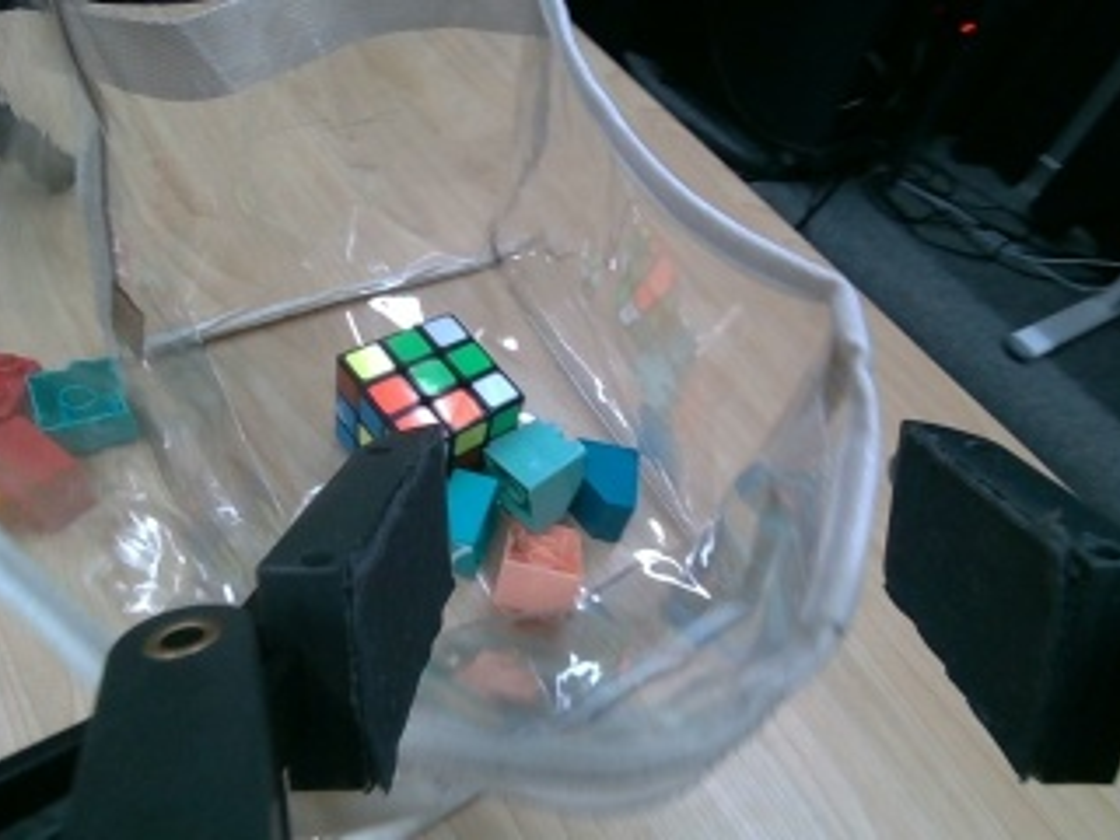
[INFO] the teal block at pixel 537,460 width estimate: 3.9 cm
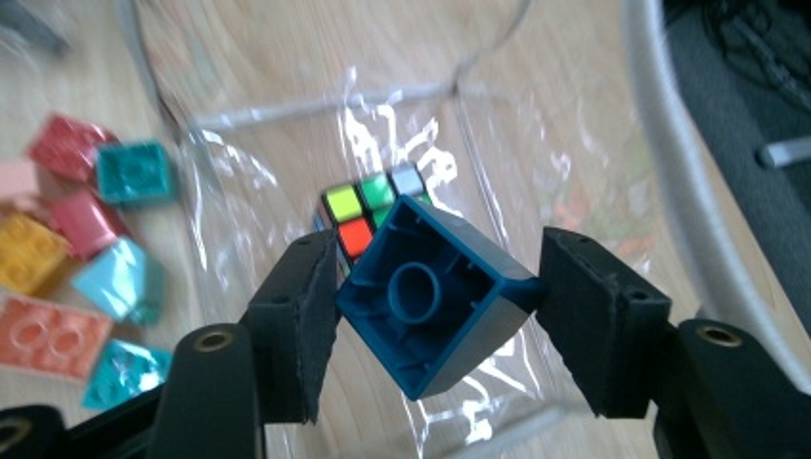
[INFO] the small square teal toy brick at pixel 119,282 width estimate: 3.9 cm
